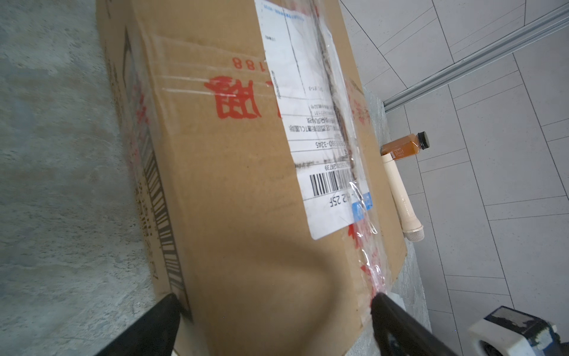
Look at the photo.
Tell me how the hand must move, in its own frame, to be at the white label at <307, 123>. Right 2.0 centimeters, up 6.8 centimeters, forward 5.6 centimeters
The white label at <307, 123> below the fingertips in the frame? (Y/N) N
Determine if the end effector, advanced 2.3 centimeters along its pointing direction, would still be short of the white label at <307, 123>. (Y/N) Y
